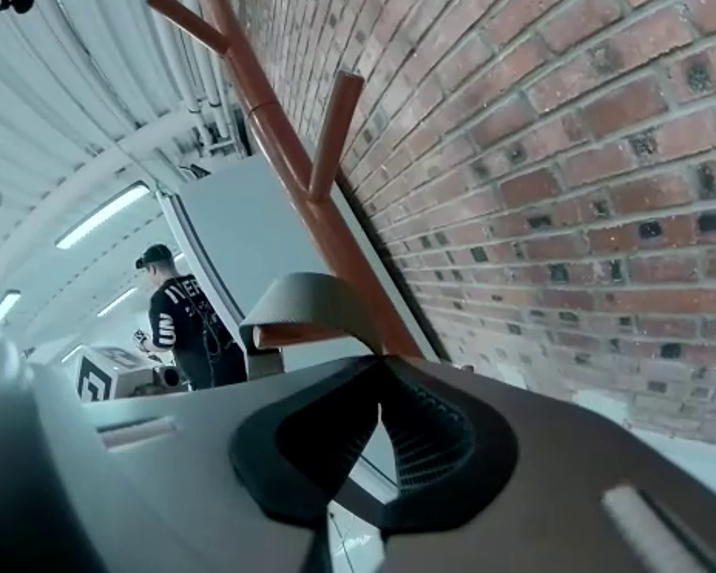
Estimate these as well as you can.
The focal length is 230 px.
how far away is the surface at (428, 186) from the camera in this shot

Around 495 millimeters.

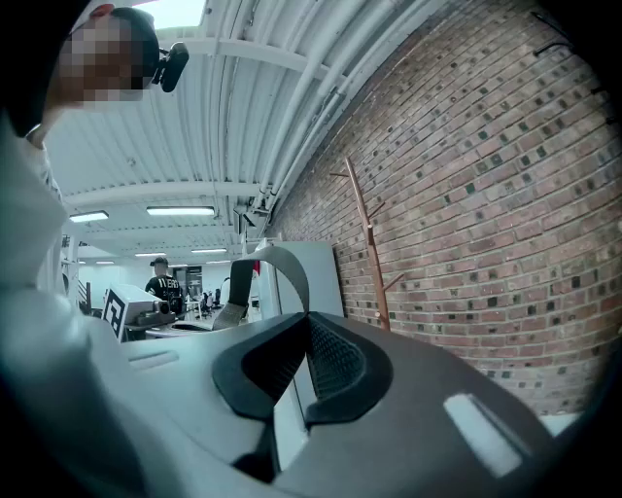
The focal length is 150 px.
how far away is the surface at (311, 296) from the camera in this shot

Around 970 millimeters.

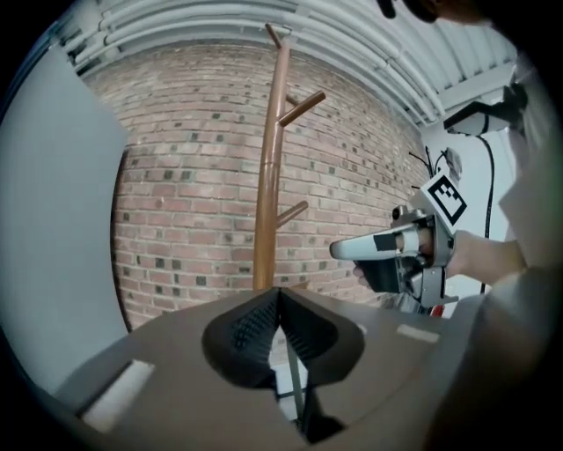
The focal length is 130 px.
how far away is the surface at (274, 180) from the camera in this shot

Around 193 millimeters.

